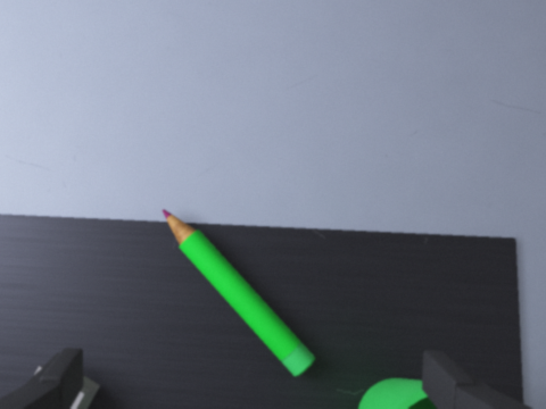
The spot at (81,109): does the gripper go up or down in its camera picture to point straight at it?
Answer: up
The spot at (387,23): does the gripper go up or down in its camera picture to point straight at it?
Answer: up
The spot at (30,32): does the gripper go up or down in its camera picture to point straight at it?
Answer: up
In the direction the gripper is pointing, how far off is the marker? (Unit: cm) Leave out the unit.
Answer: 14.8
